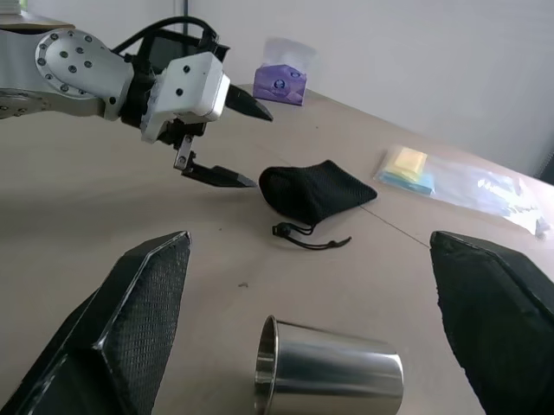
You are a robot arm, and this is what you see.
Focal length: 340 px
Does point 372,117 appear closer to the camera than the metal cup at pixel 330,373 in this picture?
nope
